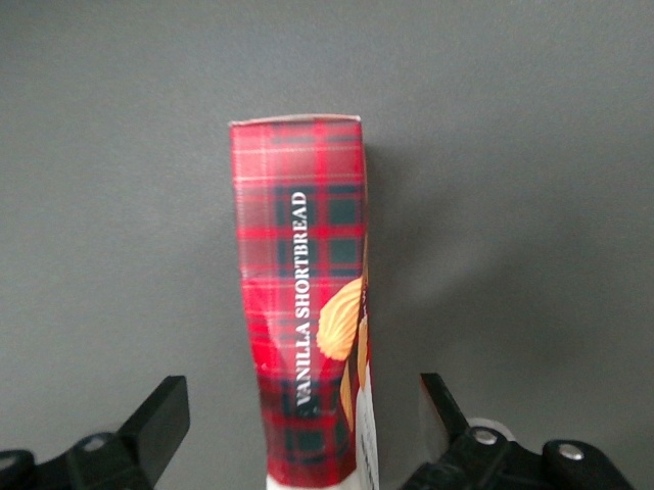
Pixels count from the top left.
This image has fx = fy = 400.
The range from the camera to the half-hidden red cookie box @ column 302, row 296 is 11.4 cm.
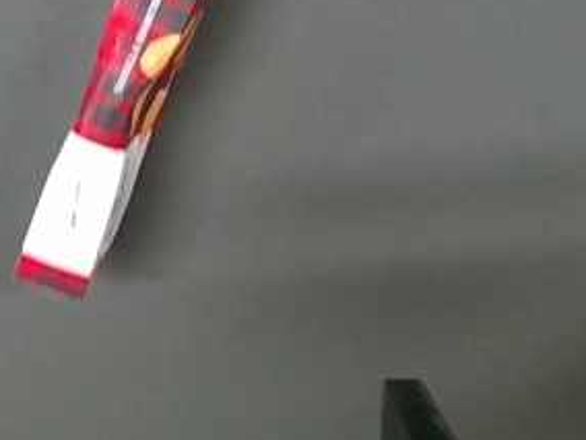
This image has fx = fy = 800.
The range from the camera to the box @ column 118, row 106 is 40.3 cm.
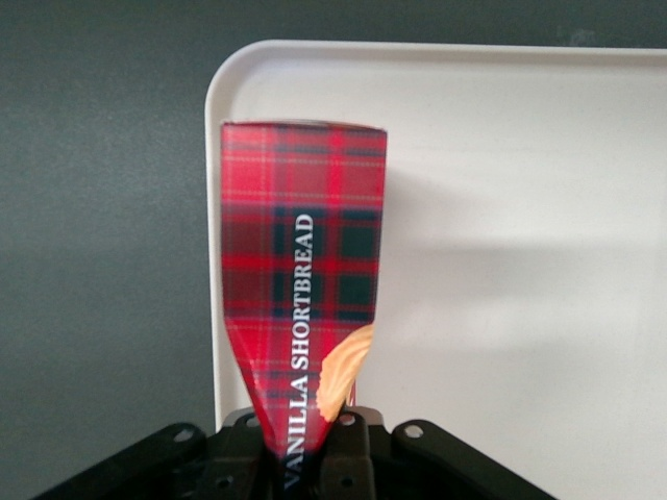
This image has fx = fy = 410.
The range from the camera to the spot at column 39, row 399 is 21.8 cm.
